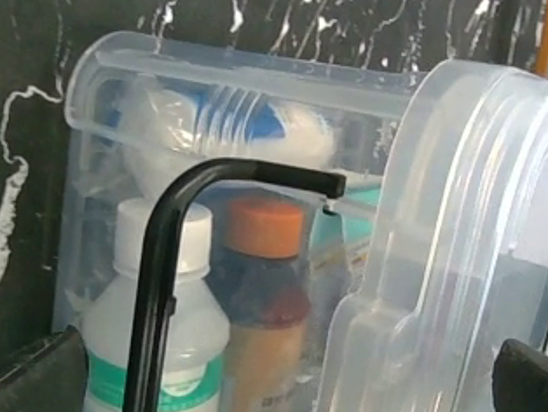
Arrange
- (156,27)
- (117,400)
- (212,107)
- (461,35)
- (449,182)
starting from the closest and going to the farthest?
(449,182), (212,107), (117,400), (156,27), (461,35)

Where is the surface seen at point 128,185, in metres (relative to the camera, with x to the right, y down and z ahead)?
(-0.042, -0.006, 0.201)

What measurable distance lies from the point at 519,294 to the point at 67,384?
102 mm

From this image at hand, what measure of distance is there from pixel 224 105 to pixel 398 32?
0.685ft

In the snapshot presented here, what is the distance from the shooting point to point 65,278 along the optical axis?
0.695 feet

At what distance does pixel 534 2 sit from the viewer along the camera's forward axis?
1.727 ft

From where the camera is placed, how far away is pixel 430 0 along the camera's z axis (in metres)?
0.380

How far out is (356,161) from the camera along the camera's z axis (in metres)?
0.156

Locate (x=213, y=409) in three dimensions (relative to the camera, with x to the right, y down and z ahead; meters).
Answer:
(-0.019, 0.066, 0.218)

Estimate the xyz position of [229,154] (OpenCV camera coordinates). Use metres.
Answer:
(-0.011, -0.013, 0.173)

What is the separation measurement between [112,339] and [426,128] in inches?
4.64

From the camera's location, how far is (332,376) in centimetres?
13.5

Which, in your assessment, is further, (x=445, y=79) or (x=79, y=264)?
(x=79, y=264)

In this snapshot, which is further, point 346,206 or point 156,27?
point 156,27

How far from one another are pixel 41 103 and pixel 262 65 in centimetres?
6.4

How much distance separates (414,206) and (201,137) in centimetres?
7.0

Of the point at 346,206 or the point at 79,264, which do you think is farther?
the point at 79,264

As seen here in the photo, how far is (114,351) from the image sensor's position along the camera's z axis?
20.1 cm

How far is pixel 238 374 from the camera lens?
218mm

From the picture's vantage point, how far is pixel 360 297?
136 millimetres

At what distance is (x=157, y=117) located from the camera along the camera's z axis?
188 mm

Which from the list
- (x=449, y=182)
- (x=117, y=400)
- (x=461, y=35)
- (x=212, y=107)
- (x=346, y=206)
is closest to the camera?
(x=449, y=182)
